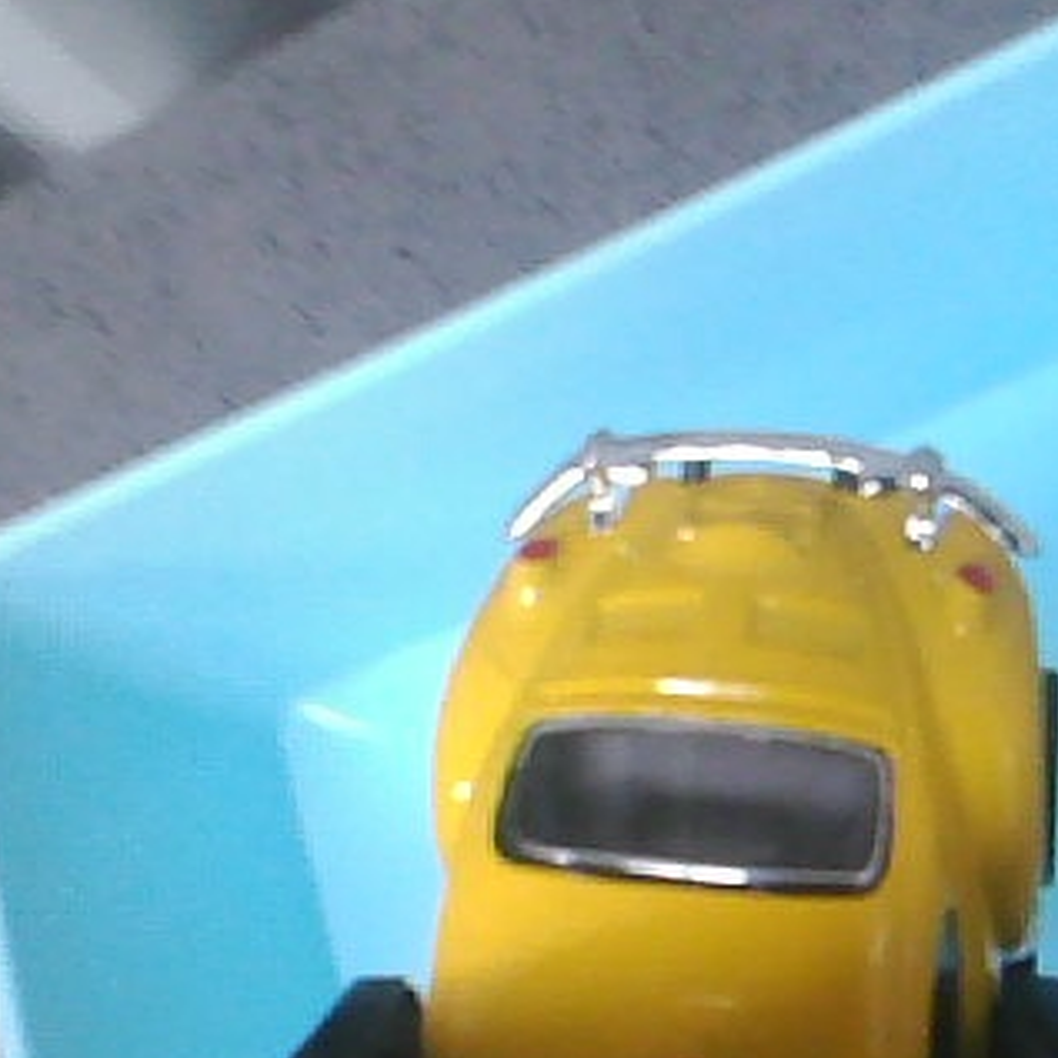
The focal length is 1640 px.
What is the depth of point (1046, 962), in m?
0.320
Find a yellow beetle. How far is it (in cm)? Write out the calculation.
Pixel: (752, 715)
Opposite edges: (433, 999), (986, 1021)
Size in the image = sqrt((986 - 433)^2 + (1021 - 999)^2) = 553 px
True size: about 3.5 cm
Depth = focal length * true size / size in the image = 1640 * 3.5 / 553 = 10.4 cm
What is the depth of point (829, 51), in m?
0.382
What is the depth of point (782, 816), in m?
0.102
